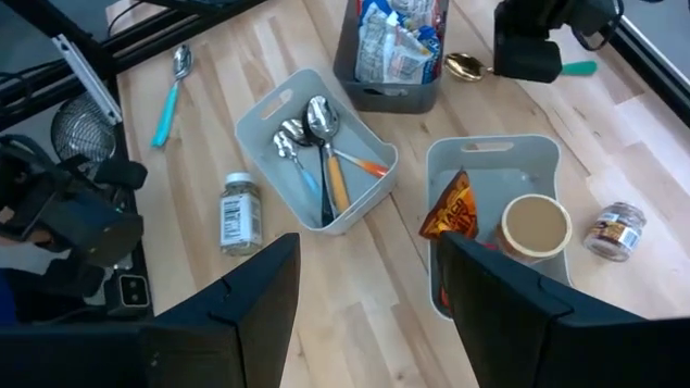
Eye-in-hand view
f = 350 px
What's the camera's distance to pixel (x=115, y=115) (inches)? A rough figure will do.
About 24 inches
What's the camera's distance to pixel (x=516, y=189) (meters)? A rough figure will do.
About 0.44 meters
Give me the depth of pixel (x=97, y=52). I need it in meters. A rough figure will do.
About 0.61 meters
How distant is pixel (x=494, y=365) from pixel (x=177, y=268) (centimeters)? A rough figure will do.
About 51 centimeters
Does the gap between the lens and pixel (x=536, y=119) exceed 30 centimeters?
Yes
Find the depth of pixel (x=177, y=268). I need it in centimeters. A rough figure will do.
About 50 centimeters
